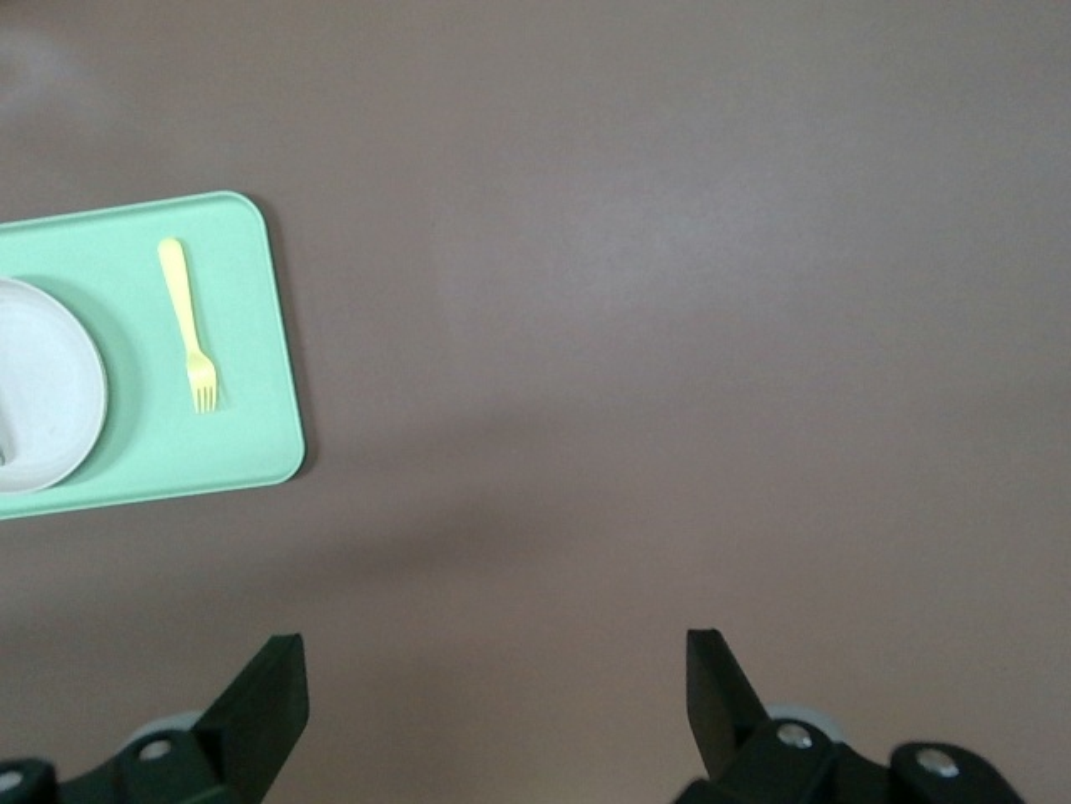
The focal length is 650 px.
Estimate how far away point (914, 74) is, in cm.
54.3
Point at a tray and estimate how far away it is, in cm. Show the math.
Pixel: (158, 451)
Opposite edges: (117, 208), (154, 497)
Size in the image = √((154 − 117)² + (497 − 208)²) = 291 px
Physical size ≈ 26.7 cm
Distance from the camera = focal length × physical size ÷ size in the image = 650 × 26.7 ÷ 291 = 59.6 cm
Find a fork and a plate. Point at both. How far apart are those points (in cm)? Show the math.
Fork: pixel (173, 260), depth ≈ 57.9 cm
Plate: pixel (54, 386), depth ≈ 59.6 cm
Gap across the image ≈ 16.5 cm
Depth gap = 59.6 − 57.9 = 1.7 cm
Total distance = √(gap across the image² + depth gap²) = √(16.5² + 1.7²) = 16.6 cm
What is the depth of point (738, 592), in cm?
60.7
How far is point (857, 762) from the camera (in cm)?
10.4
